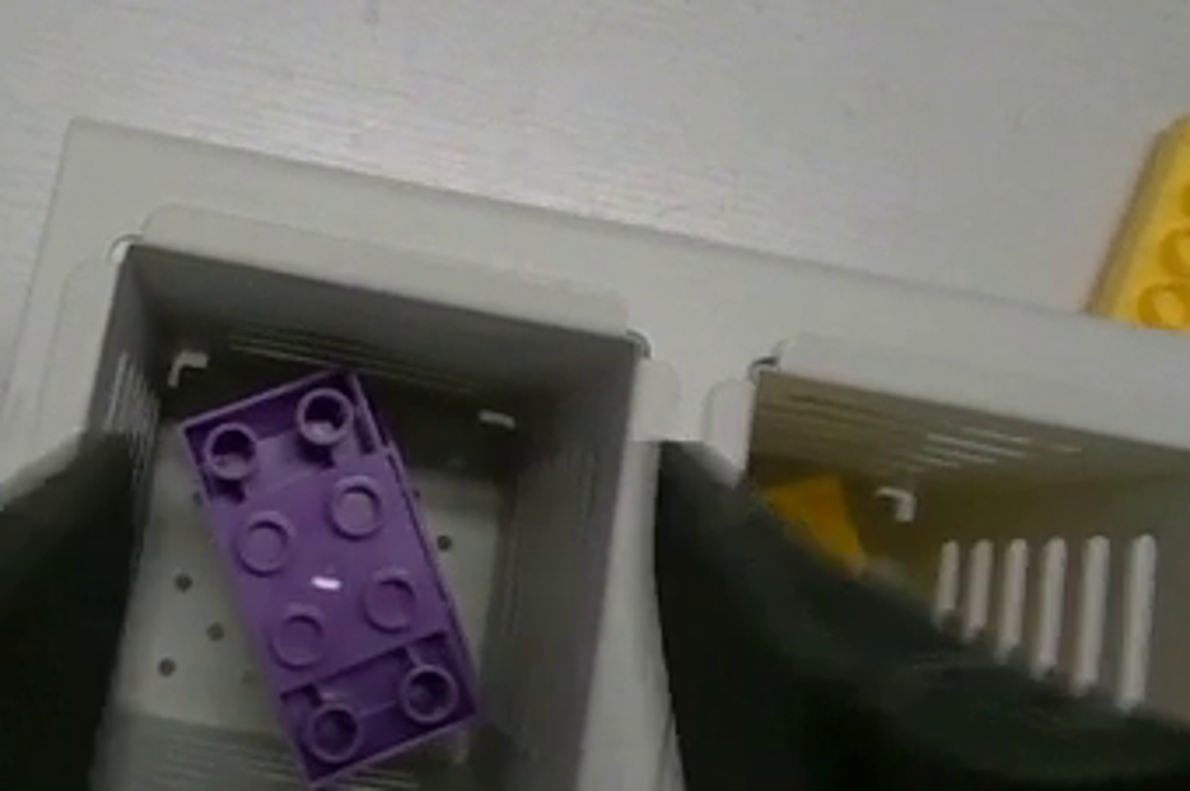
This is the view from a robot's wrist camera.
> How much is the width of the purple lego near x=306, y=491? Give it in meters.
0.032 meters.
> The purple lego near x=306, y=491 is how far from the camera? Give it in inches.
9.1 inches.
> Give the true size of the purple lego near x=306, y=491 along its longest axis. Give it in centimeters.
6.3 centimeters.
